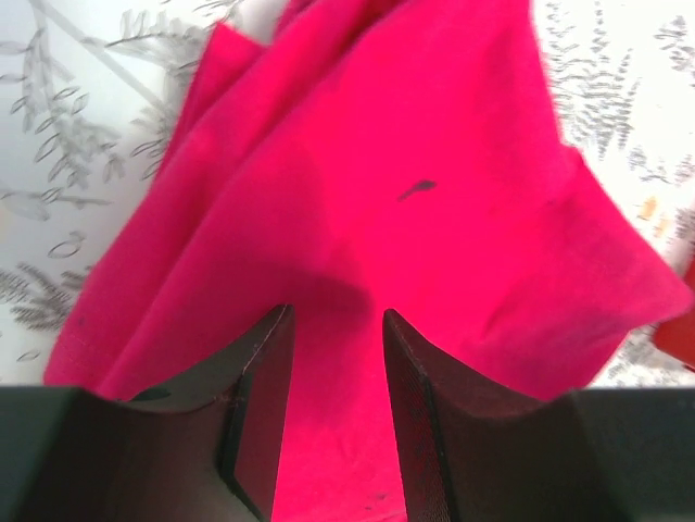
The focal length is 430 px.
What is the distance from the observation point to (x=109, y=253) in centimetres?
12.8

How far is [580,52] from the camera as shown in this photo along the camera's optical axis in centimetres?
21.4

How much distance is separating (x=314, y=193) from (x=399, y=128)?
38mm

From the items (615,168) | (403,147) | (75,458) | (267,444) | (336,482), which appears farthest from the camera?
(615,168)

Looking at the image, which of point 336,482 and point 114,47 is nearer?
point 114,47

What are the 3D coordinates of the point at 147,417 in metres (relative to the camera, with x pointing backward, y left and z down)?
(-0.043, 0.019, 0.015)

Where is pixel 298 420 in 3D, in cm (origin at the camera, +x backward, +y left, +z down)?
(-16.5, 1.6, 6.0)

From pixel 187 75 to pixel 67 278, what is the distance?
80mm

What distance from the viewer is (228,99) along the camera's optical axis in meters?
0.127

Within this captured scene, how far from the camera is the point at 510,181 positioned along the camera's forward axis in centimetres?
17.2

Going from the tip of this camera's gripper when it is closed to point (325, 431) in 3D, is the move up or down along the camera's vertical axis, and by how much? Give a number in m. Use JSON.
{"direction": "down", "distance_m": 0.048}

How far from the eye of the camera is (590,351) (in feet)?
0.667

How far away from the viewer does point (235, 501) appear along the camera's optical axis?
7.6 centimetres

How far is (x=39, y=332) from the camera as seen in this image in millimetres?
145

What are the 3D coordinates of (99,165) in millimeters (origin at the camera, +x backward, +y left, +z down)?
(-137, 78, -32)

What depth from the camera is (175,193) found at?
12.6cm

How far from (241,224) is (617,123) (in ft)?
0.767

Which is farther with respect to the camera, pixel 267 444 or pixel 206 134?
pixel 206 134

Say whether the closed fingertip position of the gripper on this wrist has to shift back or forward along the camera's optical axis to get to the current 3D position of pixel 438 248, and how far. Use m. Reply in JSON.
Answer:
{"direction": "forward", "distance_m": 0.022}

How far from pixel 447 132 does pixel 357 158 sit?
3.9 centimetres

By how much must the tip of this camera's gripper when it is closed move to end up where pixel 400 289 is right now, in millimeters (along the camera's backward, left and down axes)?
(-18, -25, -8)

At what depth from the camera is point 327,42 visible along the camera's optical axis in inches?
5.30

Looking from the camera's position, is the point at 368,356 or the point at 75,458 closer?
the point at 75,458

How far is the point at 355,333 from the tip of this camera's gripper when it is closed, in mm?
16

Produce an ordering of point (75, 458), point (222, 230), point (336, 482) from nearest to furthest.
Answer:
point (75, 458), point (222, 230), point (336, 482)

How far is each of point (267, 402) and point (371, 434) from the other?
91 millimetres
